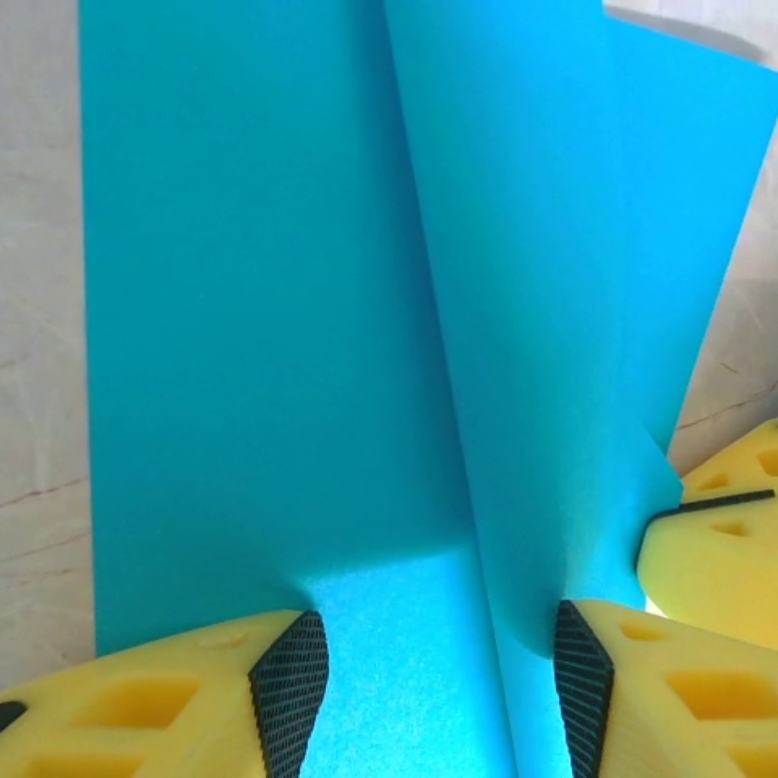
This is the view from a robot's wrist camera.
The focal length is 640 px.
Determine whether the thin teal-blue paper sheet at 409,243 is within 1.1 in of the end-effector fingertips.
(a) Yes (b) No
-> (b) No
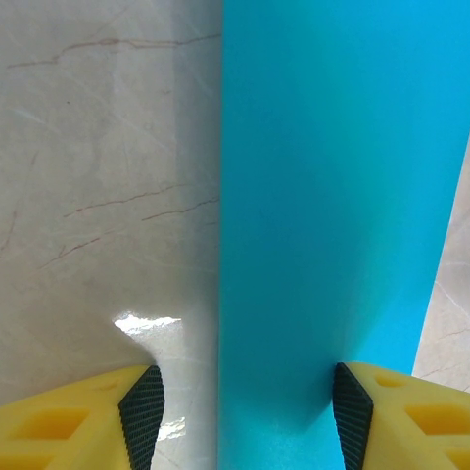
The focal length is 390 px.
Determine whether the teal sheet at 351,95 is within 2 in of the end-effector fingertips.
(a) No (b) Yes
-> (a) No
